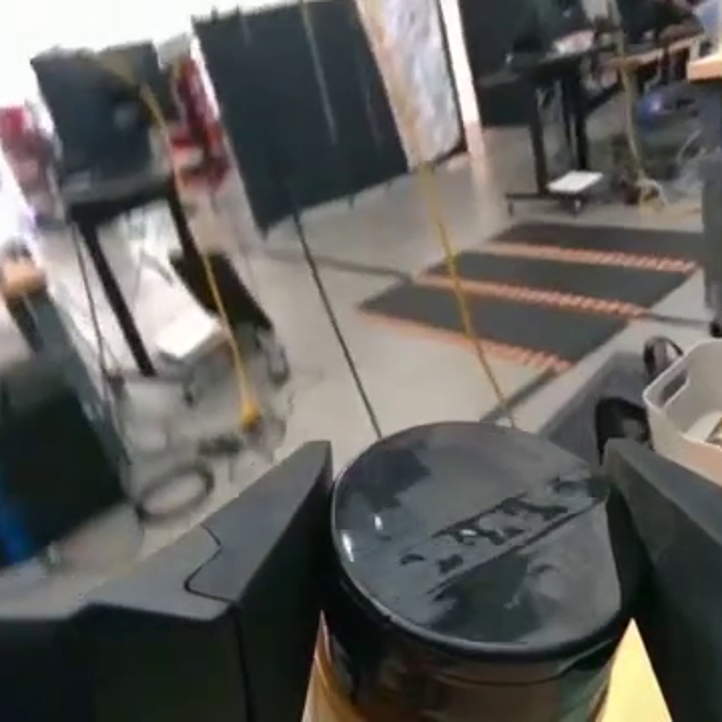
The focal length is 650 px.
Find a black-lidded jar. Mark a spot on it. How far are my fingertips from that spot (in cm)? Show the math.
Where the fingertips would meet: at (464, 480), depth ≈ 11.0 cm
Black-lidded jar: at (486, 580), depth ≈ 8.2 cm
Forward = object depth - fingertip depth = 8.2 - 11.0 = -2.8 cm
Right of the fingertips ≈ 0.0 cm
Down from the fingertips ≈ 0.8 cm
Total distance = √(forward² + right² + down²) = √((-2.8)² + 0.0² + 0.8²) = 2.9 cm
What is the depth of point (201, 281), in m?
2.994
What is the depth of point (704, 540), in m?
0.074
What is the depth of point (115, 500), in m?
2.255
